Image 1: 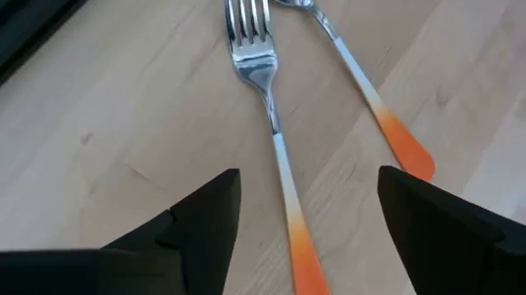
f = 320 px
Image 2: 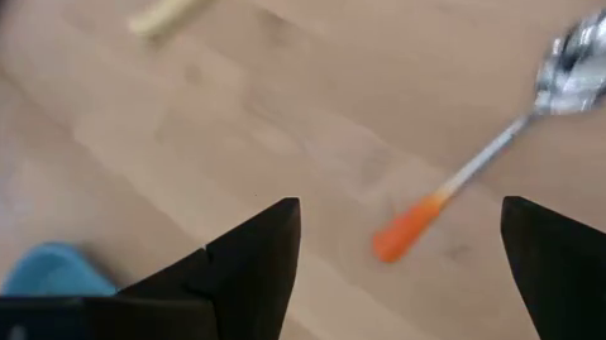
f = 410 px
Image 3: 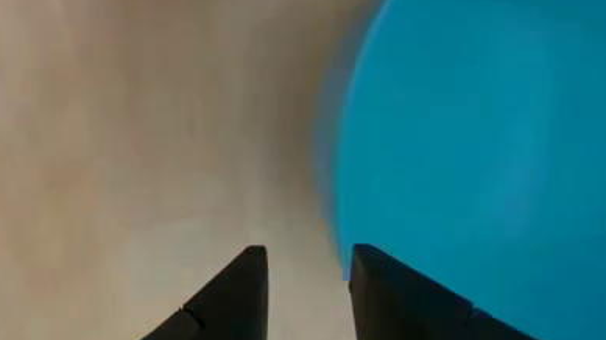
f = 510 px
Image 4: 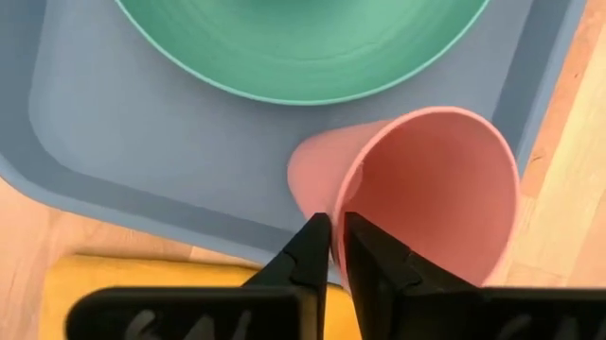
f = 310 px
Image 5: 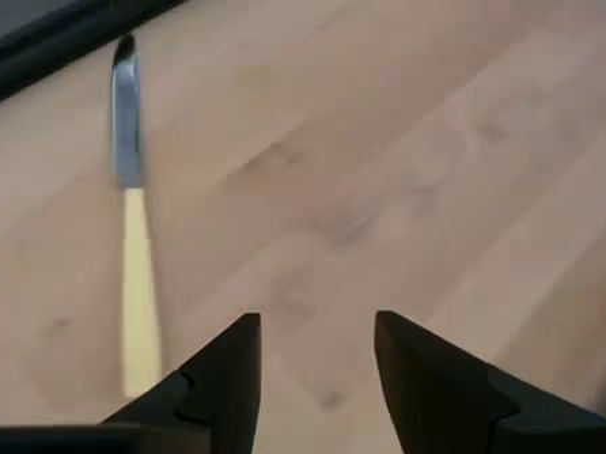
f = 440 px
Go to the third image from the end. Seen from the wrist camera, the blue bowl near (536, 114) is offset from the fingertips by 0.098 m right.
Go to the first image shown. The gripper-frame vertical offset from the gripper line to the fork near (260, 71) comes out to 0.022 m up.
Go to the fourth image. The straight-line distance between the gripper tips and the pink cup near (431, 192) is 0.069 m.
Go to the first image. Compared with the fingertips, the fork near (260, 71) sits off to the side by 0.020 m left.
